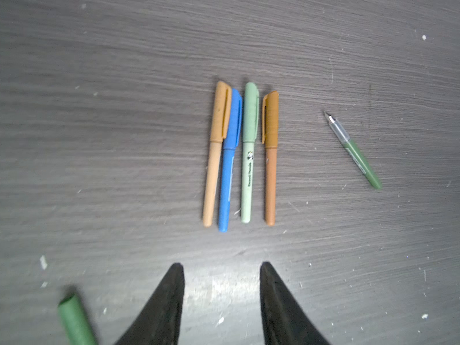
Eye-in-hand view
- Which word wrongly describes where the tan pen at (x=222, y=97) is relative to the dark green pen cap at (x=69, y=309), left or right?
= left
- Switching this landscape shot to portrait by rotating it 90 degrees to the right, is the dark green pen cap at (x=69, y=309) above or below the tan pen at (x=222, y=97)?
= above
